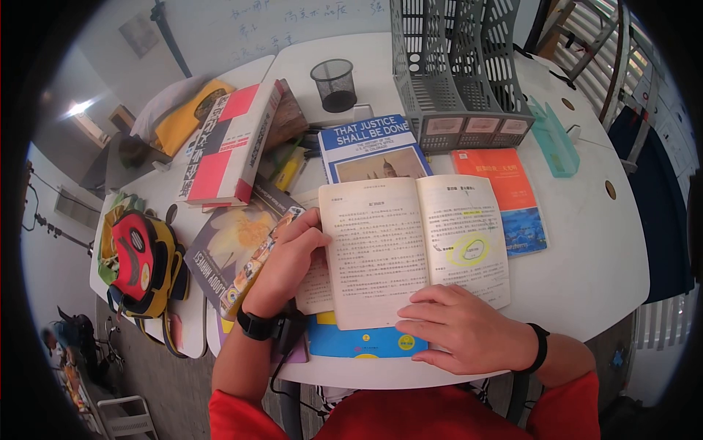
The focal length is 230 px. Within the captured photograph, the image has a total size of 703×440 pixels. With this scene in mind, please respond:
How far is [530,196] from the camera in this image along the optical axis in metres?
0.331

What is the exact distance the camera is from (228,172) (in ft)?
1.009

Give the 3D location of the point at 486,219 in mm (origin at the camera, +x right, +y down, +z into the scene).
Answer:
(186, -10, 302)

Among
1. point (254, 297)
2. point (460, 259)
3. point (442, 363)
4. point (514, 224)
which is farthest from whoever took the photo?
point (514, 224)

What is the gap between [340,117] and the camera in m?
0.459

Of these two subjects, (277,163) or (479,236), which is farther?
(277,163)

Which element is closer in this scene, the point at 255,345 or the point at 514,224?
the point at 255,345

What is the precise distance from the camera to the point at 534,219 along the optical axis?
320 mm

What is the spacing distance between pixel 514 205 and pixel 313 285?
1.201ft

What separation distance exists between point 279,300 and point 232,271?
102mm

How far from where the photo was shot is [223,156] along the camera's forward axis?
1.060 ft

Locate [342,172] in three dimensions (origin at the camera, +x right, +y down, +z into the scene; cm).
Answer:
(-3.2, -8.8, 35.6)

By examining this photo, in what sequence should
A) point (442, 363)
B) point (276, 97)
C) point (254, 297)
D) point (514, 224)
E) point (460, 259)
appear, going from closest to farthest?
point (442, 363)
point (254, 297)
point (460, 259)
point (514, 224)
point (276, 97)

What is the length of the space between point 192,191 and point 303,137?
0.837ft

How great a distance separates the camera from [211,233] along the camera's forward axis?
0.324 m

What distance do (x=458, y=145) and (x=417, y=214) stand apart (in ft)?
0.619

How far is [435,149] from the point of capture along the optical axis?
38.0 cm

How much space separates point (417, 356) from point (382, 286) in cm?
10.7

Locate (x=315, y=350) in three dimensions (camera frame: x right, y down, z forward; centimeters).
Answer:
(-7.0, 18.7, 29.8)

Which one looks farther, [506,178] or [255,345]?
[506,178]

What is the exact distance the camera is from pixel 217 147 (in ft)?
1.107

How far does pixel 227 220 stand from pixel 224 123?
0.673 ft

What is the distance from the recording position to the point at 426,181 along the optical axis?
0.308m
